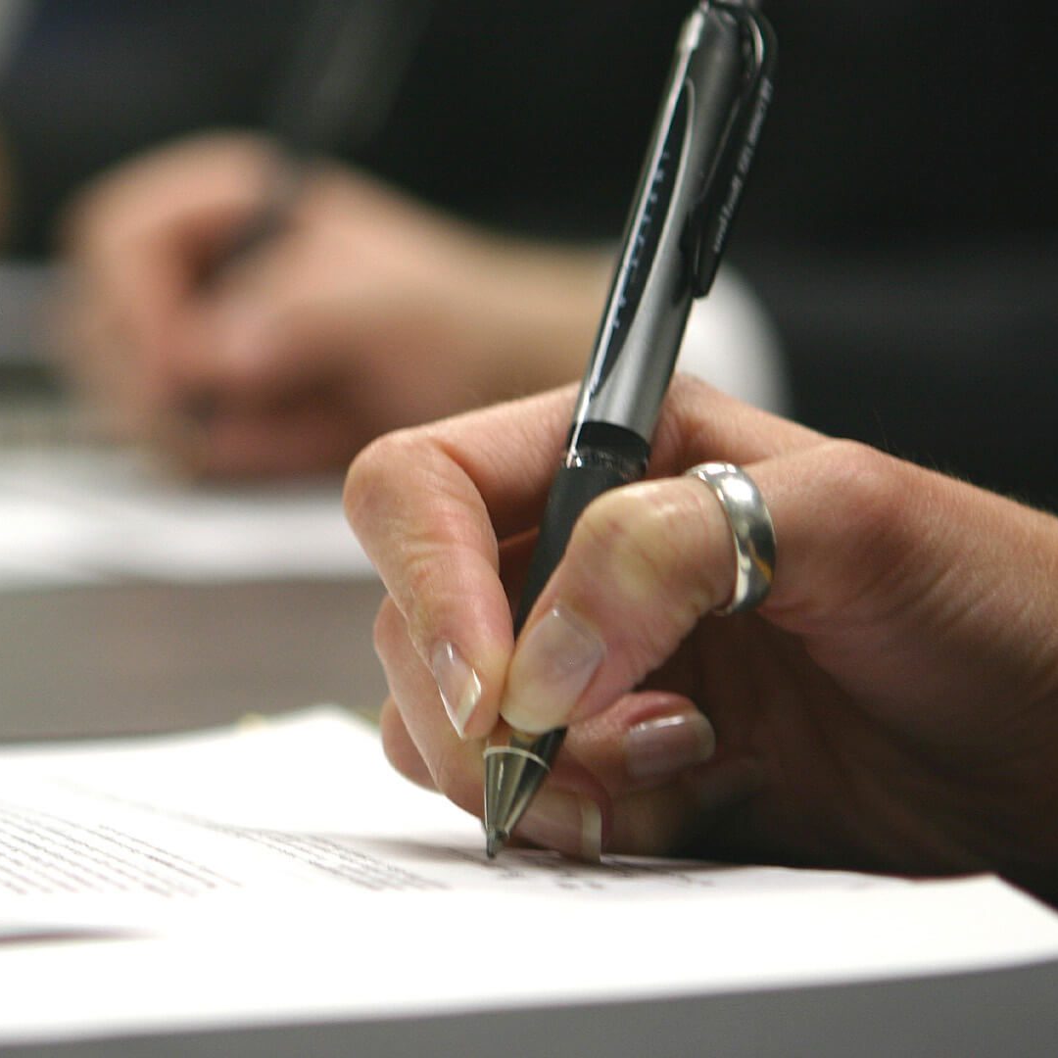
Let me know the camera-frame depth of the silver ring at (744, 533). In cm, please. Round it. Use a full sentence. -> The silver ring at (744, 533) has a depth from the camera of 34 cm.
